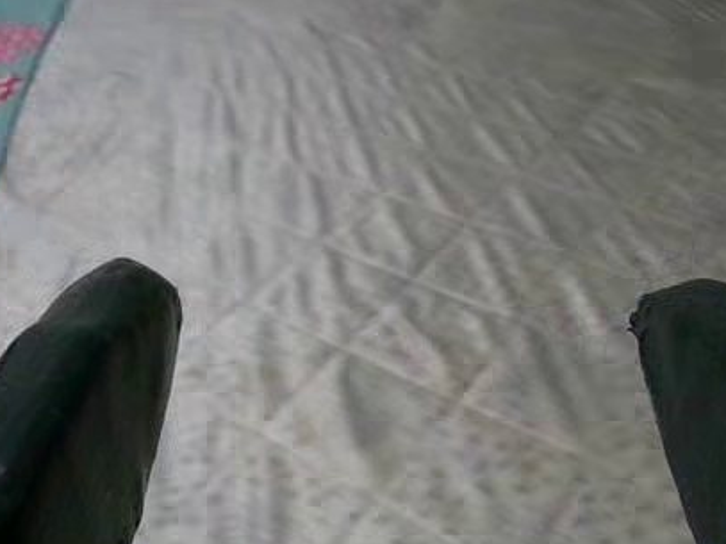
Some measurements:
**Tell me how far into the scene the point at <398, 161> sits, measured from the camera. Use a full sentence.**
The photo places the point at <398, 161> at a depth of 75.9 centimeters.

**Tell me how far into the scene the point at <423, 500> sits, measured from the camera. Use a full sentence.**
The photo places the point at <423, 500> at a depth of 45.8 centimeters.

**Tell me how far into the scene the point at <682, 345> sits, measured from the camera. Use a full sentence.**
The photo places the point at <682, 345> at a depth of 9.2 centimeters.

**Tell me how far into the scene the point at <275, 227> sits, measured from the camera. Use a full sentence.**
The photo places the point at <275, 227> at a depth of 67.8 centimeters.

